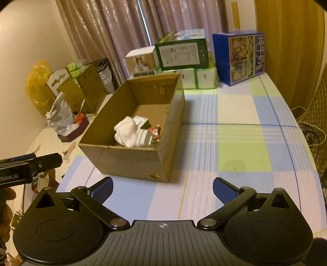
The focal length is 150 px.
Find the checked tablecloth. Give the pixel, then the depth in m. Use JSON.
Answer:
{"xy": [235, 143], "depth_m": 0.404}

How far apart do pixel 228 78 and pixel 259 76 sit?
221 millimetres

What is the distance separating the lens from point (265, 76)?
61.0 centimetres

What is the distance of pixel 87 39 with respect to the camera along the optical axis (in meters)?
1.428

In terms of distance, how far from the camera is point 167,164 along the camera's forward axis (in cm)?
35.4

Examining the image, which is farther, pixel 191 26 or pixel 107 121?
pixel 191 26

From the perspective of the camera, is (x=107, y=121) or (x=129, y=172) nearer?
(x=129, y=172)

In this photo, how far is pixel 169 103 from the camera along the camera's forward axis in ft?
1.933

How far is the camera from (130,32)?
4.370 feet

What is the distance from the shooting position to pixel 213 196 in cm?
31.8

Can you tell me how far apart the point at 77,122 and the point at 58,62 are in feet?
3.636

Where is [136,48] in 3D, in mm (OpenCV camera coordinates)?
(-296, -1039, 1470)

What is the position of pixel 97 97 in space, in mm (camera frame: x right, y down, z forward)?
(-648, -436, 1369)

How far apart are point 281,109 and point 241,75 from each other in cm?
24.2

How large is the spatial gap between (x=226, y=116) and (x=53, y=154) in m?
0.491

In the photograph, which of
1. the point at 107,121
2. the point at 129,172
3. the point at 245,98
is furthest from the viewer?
the point at 245,98

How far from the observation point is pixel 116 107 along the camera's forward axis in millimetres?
500

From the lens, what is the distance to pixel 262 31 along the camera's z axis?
499 millimetres
